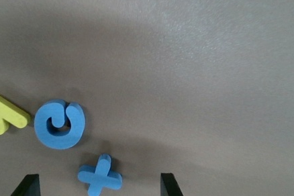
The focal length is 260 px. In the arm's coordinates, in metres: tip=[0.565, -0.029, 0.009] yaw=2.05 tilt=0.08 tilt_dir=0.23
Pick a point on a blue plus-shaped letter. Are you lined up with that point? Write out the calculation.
Blue plus-shaped letter: at (99, 175)
Spot straight below the gripper: (100, 178)
Gap right in the picture ≈ 0.000 m
Gap up in the picture ≈ 0.001 m
Picture right, in the arm's axes = (cos(yaw), sin(yaw)) = (cos(2.05), sin(2.05)) = (-0.461, 0.887)
Picture up, in the arm's axes = (-sin(yaw), cos(yaw)) = (-0.887, -0.461)
Move = gap right × picture right + gap up × picture up = 0.000 × (-0.461, 0.887) + 0.001 × (-0.887, -0.461) = (-0.001, 0.000) m
Target = tip + move = (0.565, -0.029) + (-0.001, 0.000) = (0.564, -0.029) m
Length of the move = √((-0.001)² + 0.000²) = 0.001 m
Lined up (within 0.02 m)? 0.001 < 0.02, so yes
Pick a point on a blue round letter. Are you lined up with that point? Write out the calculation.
Blue round letter: at (58, 123)
Spot straight below the gripper: (100, 178)
Gap right in the picture ≈ -0.025 m
Gap up in the picture ≈ 0.038 m
Picture right, in the arm's axes = (cos(yaw), sin(yaw)) = (cos(2.05), sin(2.05)) = (-0.461, 0.887)
Picture up, in the arm's axes = (-sin(yaw), cos(yaw)) = (-0.887, -0.461)
Move = gap right × picture right + gap up × picture up = -0.025 × (-0.461, 0.887) + 0.038 × (-0.887, -0.461) = (-0.022, -0.040) m
Target = tip + move = (0.565, -0.029) + (-0.022, -0.040) = (0.543, -0.069) m
Length of the move = √((-0.022)² + (-0.040)²) = 0.046 m
Lined up (within 0.02 m)? 0.046 ≥ 0.02, so no
